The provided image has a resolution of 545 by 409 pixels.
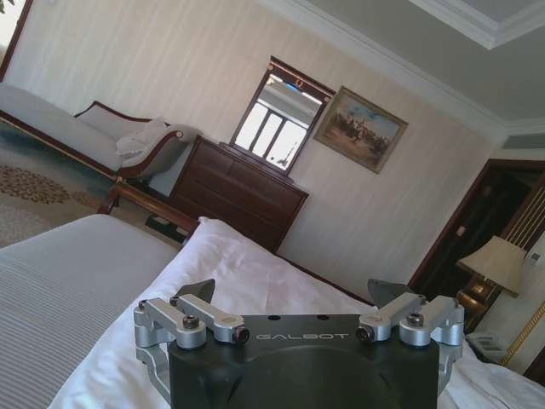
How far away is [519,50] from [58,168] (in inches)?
147.31

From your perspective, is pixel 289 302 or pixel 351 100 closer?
pixel 289 302

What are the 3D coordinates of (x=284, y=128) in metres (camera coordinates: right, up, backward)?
(0.114, 0.823, -3.444)

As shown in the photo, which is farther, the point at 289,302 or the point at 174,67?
the point at 174,67

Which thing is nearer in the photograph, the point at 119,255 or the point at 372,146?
the point at 119,255

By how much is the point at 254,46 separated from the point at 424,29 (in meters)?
1.569

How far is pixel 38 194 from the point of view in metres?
2.358

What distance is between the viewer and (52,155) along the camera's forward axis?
3.160m

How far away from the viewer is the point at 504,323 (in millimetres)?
2366

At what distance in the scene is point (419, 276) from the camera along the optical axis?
3620 mm

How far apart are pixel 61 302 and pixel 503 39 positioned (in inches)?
115.83

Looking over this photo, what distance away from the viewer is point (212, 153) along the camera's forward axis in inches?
120.23

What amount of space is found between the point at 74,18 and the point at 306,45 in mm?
2306

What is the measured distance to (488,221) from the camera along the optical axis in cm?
332.9

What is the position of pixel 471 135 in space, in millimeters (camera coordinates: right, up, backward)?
(2070, 760, -3490)

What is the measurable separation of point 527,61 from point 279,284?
2463mm

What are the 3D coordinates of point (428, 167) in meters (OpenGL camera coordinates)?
(1.646, 0.436, -3.550)

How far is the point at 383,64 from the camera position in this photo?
336.6 centimetres

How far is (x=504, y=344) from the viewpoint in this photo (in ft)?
7.479

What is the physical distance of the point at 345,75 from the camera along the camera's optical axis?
338.8cm

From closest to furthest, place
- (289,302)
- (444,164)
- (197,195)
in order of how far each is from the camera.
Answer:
(289,302)
(197,195)
(444,164)

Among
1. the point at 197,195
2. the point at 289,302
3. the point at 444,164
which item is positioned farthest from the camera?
the point at 444,164

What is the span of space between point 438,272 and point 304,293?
2704mm
